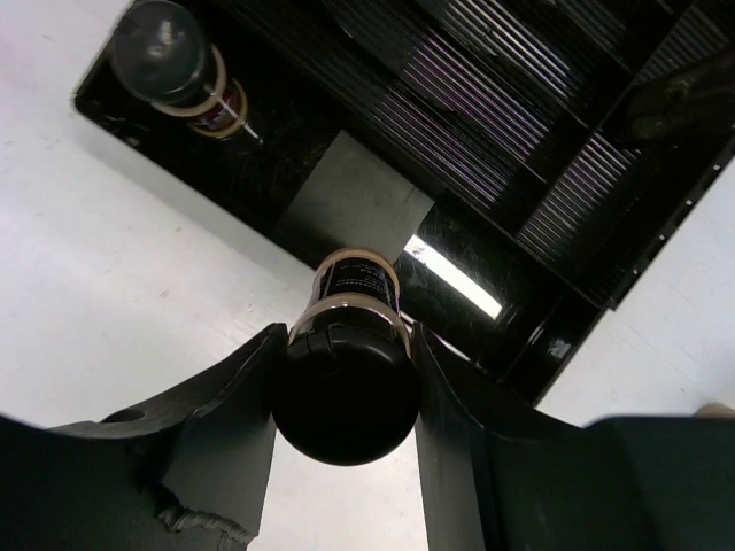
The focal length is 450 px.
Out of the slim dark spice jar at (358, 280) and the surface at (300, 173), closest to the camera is the slim dark spice jar at (358, 280).
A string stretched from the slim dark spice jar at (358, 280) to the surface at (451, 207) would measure 15.1 centimetres.
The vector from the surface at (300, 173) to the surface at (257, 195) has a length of 3.2 centimetres.
